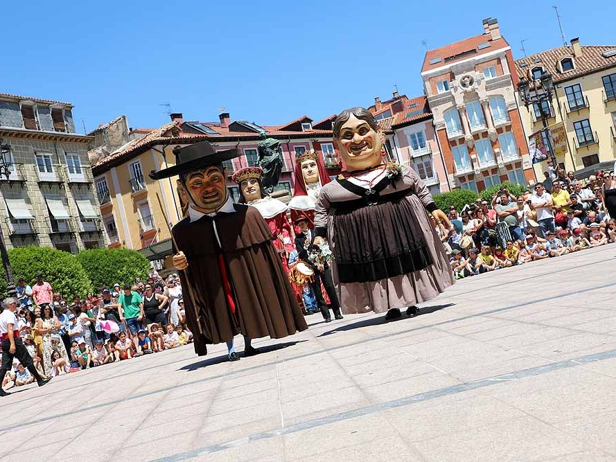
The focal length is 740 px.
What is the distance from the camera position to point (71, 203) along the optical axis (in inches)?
1746

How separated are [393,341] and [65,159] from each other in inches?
1659

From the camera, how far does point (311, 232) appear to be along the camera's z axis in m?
11.1

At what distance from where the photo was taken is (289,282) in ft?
27.2

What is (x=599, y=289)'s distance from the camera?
6.74 meters

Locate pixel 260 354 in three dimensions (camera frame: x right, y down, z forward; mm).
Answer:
(-519, 1337, 8047)

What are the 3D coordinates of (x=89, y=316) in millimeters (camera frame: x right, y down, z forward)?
(-4687, 1824, 15820)

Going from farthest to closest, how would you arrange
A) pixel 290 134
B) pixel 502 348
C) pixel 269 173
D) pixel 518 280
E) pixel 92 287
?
1. pixel 290 134
2. pixel 92 287
3. pixel 269 173
4. pixel 518 280
5. pixel 502 348

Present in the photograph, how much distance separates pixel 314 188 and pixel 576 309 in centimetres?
701

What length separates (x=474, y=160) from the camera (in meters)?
61.4

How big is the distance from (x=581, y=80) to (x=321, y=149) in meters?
20.5

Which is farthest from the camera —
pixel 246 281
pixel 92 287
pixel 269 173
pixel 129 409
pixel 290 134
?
pixel 290 134

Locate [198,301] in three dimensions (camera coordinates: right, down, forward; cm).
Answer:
(-120, 77, 809)

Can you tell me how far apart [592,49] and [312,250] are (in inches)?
2254

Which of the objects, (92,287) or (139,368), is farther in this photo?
(92,287)

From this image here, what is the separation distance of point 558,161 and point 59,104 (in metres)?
37.1

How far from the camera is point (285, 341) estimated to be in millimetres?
9004

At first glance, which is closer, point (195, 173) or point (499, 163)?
point (195, 173)

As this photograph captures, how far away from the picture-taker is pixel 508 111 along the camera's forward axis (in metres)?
59.3

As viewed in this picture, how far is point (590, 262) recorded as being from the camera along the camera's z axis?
10.6 metres

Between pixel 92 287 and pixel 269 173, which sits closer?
pixel 269 173

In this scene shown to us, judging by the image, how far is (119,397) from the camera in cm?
695

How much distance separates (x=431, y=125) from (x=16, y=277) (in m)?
40.4
